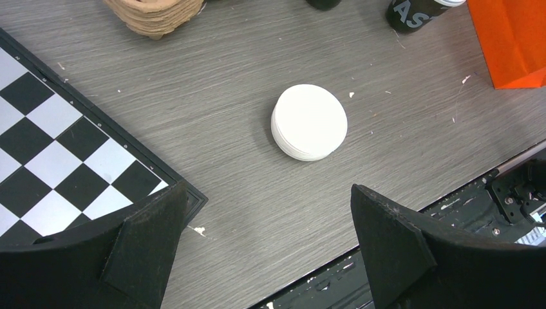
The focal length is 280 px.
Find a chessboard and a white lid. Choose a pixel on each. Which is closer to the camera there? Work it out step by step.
Chessboard: at (80, 170), depth: about 27.9 cm
White lid: at (310, 112), depth: about 33.4 cm
Compare the depths: 27.9 < 33.4
Closer: chessboard
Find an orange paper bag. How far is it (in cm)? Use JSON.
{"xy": [508, 19], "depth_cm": 46.1}
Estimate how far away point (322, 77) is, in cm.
40.3
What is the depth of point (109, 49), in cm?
33.4
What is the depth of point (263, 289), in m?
0.317
